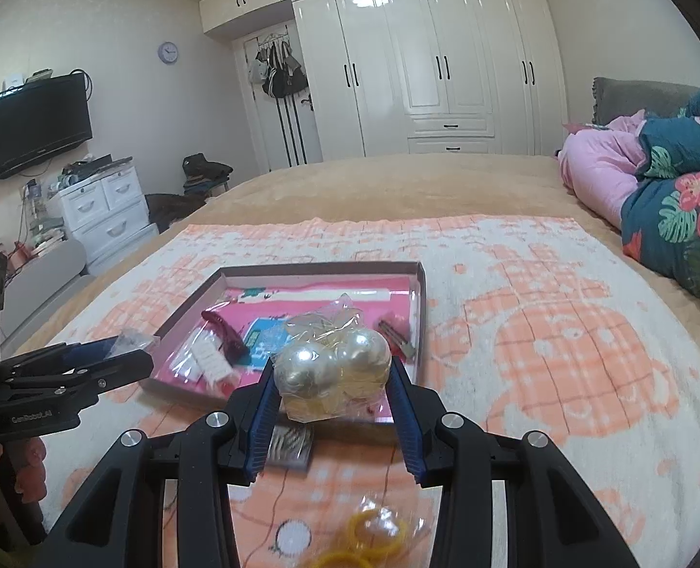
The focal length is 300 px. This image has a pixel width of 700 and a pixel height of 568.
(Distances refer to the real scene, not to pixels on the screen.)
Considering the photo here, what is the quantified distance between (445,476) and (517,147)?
112.48 inches

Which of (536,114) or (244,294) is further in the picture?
(536,114)

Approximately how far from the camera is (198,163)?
2146 mm

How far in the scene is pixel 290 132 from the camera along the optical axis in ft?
9.82

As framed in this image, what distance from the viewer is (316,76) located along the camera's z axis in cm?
218.5

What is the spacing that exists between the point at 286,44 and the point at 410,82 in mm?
1503

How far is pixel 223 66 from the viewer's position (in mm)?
2397

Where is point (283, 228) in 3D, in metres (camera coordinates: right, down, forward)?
(-0.147, -0.124, 0.647)

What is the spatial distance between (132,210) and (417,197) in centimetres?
154.8

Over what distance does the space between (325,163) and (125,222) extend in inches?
47.64

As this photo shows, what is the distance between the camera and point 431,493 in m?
0.16

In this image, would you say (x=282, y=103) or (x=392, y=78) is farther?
(x=282, y=103)

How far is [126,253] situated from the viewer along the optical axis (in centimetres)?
128.9

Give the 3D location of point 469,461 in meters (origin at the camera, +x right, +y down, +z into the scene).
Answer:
(0.029, 0.043, 0.058)

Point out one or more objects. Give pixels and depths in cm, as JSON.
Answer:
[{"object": "wardrobe", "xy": [434, 64], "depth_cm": 195.0}, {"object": "tray", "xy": [422, 311], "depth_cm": 29.0}, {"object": "orange-and-white blanket", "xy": [554, 359], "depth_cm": 23.7}]

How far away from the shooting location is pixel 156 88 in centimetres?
163.2

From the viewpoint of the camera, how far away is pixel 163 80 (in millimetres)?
1685

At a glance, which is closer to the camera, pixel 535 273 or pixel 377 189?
pixel 535 273
